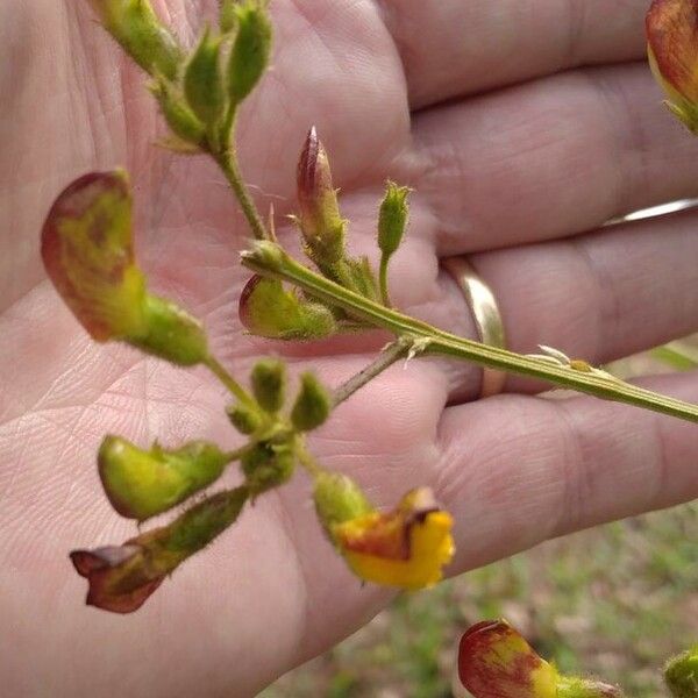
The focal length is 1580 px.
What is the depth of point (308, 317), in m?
0.170
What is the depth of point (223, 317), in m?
0.238
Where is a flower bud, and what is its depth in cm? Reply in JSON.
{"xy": [111, 272], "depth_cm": 15.0}
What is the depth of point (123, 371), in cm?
22.2
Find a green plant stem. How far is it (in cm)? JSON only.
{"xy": [241, 191], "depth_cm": 16.1}
